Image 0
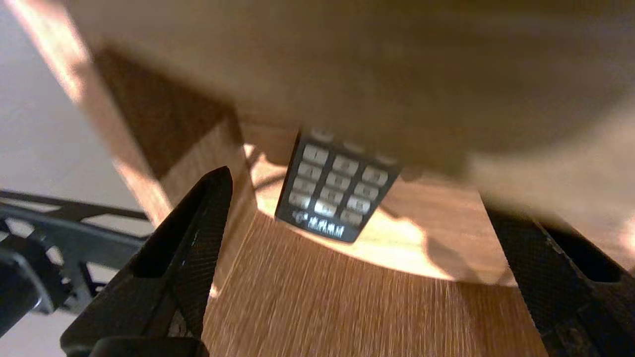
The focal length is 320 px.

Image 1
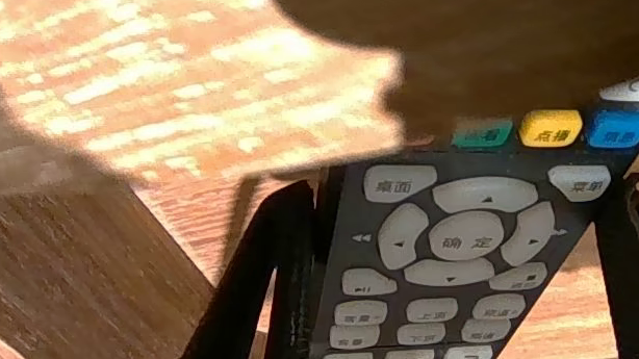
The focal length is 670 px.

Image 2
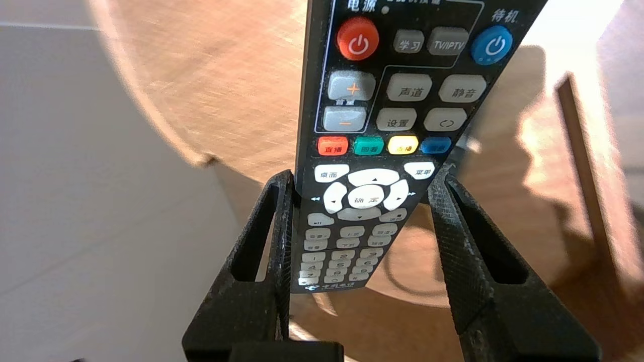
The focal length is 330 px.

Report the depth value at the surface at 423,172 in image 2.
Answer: 0.103 m.
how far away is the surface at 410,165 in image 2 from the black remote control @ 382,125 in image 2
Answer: 0.020 m.
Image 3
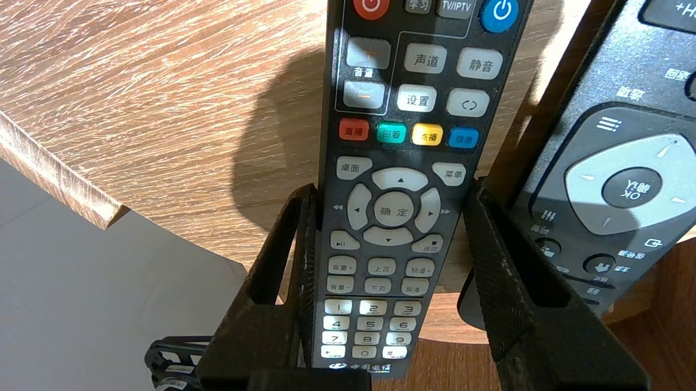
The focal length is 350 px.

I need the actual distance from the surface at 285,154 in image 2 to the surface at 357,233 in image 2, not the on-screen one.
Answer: 0.141 m.
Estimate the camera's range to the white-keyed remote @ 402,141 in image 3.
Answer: 0.095 m.
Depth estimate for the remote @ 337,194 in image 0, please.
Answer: 0.157 m.
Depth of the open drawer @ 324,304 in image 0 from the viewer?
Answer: 0.210 m.
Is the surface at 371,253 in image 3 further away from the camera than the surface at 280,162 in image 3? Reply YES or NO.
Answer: NO.
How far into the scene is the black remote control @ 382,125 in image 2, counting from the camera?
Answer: 0.087 m.
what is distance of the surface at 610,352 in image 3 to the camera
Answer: 0.058 m.
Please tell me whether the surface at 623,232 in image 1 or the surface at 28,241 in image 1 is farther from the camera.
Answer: The surface at 28,241 in image 1.
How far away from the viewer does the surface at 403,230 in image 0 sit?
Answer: 0.203 m.
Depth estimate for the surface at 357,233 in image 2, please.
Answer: 0.125 m.
